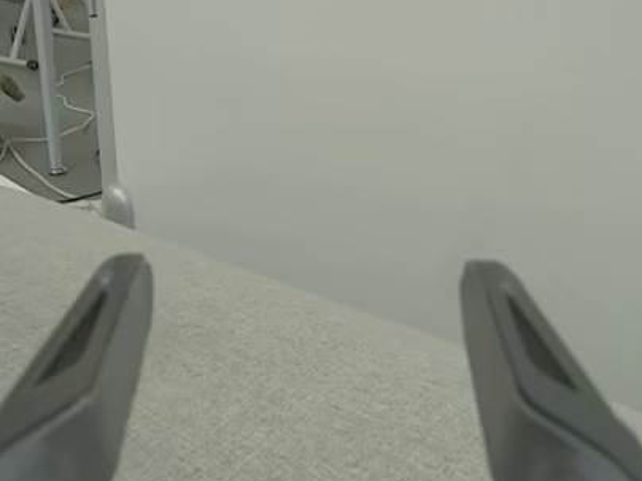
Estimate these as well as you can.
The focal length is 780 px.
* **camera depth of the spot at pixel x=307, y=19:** 0.605 metres
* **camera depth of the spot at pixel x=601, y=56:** 0.485 metres
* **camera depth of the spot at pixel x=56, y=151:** 1.494 metres
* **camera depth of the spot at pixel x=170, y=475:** 0.264 metres
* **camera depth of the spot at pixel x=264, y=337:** 0.354 metres
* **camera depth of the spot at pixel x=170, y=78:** 0.716 metres
